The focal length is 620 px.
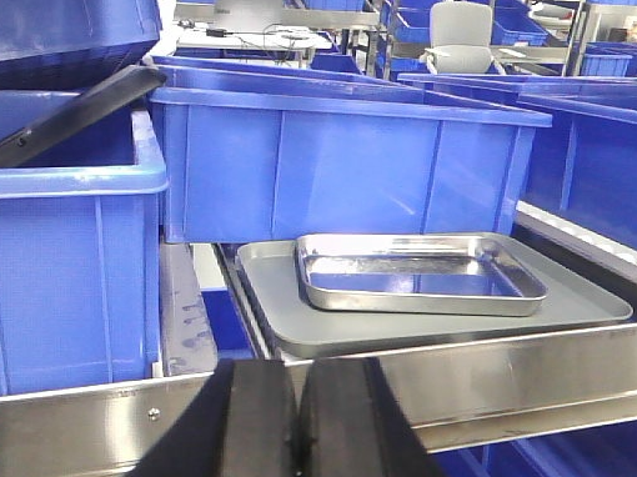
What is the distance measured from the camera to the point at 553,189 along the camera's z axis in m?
0.94

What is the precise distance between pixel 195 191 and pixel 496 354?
0.35m

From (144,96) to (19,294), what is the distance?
0.30 meters

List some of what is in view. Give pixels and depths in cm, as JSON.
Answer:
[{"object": "larger dull silver tray", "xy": [577, 304], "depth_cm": 63.2}, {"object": "small shiny silver tray", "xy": [421, 272], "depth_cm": 70.5}]

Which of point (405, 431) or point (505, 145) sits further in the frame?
point (505, 145)

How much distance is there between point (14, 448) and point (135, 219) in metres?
0.17

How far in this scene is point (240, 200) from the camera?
2.283 feet

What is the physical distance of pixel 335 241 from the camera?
72.6 cm

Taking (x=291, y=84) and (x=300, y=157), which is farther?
(x=291, y=84)

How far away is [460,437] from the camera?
0.53 m

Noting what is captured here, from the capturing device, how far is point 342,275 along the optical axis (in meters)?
0.69

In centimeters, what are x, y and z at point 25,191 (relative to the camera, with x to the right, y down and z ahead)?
(-17.6, -2.8, 36.5)

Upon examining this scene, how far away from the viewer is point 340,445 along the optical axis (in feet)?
0.30

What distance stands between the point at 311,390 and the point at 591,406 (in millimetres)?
533

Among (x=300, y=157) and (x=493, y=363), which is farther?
(x=300, y=157)

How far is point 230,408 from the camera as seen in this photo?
100 mm

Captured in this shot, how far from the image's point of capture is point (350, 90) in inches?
39.88

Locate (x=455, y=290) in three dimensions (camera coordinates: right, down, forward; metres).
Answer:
(0.146, 0.055, 0.669)
